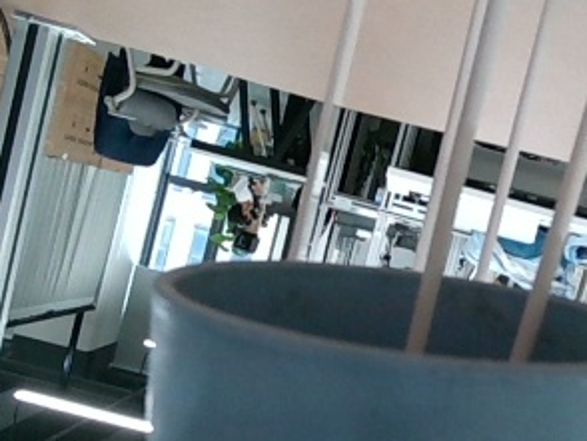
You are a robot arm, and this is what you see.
what is distance of the spot at <44, 74> to the camera
No need to be exact.
92 centimetres
Please report the distance between the lens and the spot at <522, 344>. No need to be exact.
14 centimetres
Which is the far one, the spot at <510, 368> or the spot at <60, 54>?
The spot at <60, 54>
